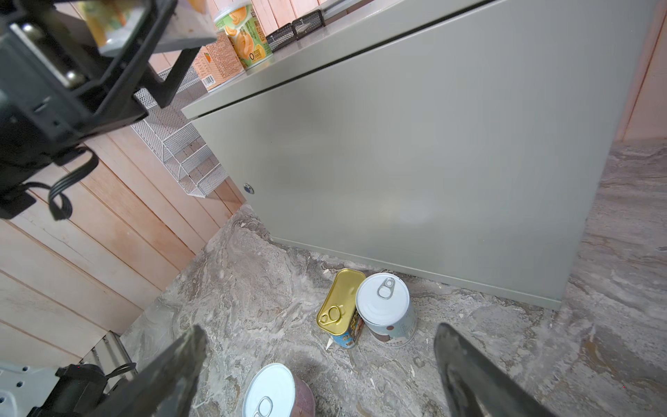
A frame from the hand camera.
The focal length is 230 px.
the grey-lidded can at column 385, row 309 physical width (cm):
6.7
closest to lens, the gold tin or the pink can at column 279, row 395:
pink can
